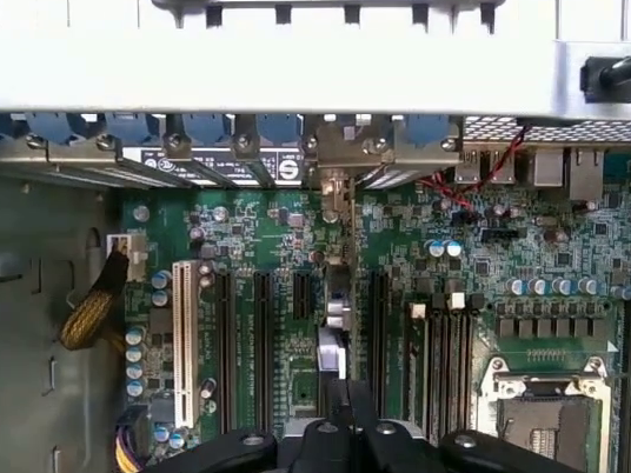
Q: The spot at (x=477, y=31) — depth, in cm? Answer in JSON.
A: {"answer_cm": 26.9}
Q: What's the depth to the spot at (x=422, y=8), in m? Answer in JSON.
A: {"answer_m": 0.267}
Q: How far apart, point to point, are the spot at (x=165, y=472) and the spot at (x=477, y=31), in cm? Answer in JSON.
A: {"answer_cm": 27.3}
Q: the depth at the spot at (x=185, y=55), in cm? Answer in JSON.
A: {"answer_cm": 9.4}
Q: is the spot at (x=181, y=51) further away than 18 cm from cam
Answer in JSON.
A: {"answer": false}
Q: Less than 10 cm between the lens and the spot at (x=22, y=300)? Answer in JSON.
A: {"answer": false}
